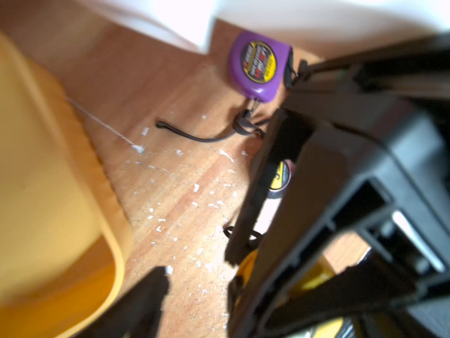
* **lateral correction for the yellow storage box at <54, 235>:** Left.
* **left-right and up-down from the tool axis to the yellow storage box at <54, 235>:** Left by 8.3 inches, down by 2.6 inches.
